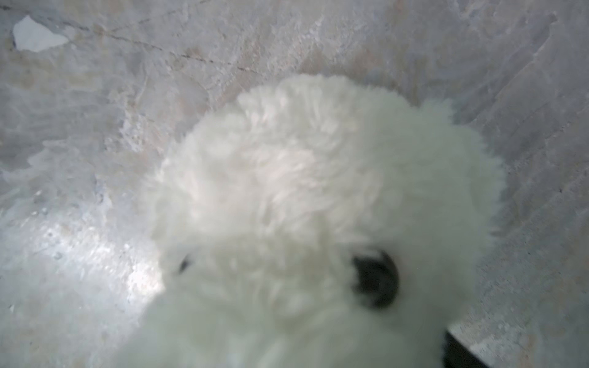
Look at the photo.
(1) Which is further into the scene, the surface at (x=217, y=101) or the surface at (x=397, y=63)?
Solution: the surface at (x=397, y=63)
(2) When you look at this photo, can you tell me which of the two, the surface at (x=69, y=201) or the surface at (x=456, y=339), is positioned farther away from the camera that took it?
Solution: the surface at (x=69, y=201)
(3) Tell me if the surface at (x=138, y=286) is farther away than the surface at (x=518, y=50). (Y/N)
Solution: N
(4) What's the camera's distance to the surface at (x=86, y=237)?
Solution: around 0.109 meters
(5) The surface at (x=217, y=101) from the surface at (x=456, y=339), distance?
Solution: around 0.143 meters
